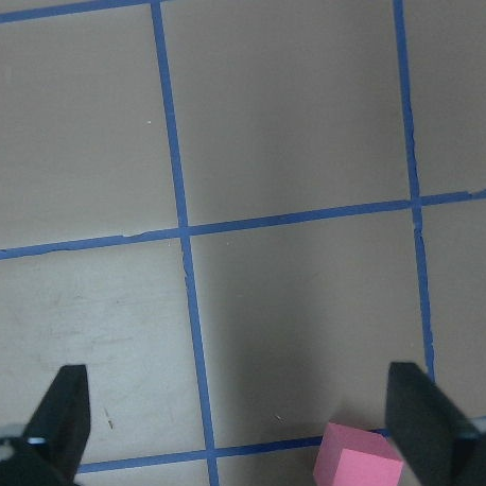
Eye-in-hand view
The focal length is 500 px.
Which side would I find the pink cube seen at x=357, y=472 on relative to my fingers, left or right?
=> The answer is right.
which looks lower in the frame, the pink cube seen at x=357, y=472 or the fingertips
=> The pink cube seen at x=357, y=472 is lower in the frame.
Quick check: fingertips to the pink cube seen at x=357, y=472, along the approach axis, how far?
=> Something like 26.7 cm.
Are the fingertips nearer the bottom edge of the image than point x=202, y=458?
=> No.
